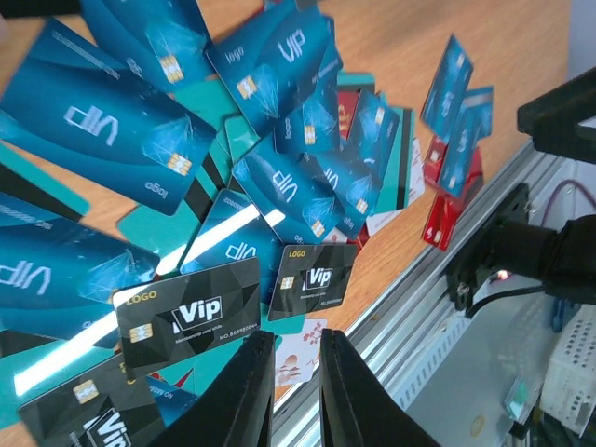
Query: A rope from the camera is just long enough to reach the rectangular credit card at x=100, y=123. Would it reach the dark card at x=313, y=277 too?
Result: no
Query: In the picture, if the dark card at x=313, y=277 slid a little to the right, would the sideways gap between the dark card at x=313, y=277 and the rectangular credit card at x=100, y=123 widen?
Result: yes
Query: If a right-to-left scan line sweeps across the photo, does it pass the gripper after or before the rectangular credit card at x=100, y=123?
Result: before
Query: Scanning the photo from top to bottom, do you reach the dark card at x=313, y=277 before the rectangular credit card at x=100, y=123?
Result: no
